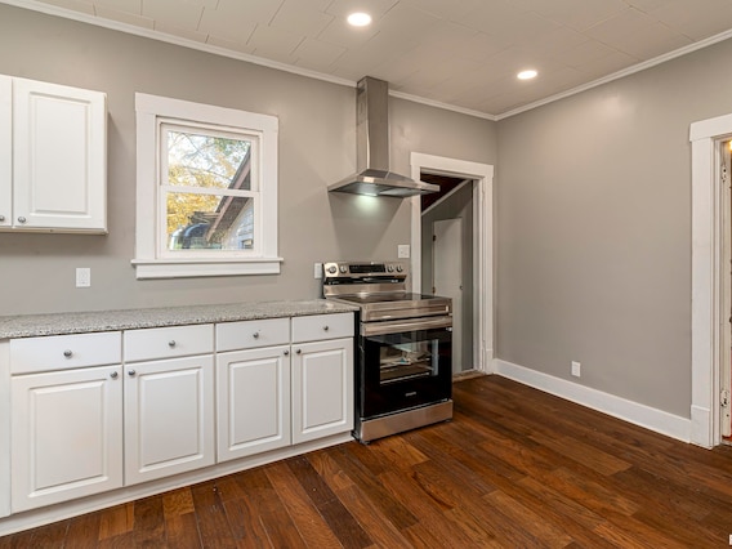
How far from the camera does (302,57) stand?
9.63 ft

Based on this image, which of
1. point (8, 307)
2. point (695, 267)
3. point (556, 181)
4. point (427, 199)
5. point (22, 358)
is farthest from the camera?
point (427, 199)

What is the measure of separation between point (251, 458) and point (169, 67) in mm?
2605

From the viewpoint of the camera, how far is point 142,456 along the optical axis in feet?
6.97

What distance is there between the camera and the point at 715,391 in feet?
9.01

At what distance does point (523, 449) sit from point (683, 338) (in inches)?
54.7

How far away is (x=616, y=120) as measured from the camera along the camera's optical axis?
3.22 m

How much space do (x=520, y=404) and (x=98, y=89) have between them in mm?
3891

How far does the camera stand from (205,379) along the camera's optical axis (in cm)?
228

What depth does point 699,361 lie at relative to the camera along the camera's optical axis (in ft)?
9.09

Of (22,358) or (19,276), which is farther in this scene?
(19,276)

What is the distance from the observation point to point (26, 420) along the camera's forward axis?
1.89 metres

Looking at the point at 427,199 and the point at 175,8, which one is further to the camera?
the point at 427,199

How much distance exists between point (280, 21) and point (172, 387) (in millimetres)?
2268

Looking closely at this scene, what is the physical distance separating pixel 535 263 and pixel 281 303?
2.47m

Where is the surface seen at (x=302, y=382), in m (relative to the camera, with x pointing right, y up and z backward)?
(-0.41, -0.70, -2.60)

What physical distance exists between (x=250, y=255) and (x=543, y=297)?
271 cm

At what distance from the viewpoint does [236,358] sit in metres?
2.38

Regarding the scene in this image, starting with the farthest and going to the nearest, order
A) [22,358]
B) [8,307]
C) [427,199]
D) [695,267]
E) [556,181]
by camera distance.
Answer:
[427,199], [556,181], [695,267], [8,307], [22,358]

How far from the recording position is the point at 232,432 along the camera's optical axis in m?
2.37

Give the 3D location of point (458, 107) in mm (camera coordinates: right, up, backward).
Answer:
(900, 1633, -3957)

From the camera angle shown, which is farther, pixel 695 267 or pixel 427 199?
pixel 427 199

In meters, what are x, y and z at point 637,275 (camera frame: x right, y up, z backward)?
(2.08, -0.01, -3.13)
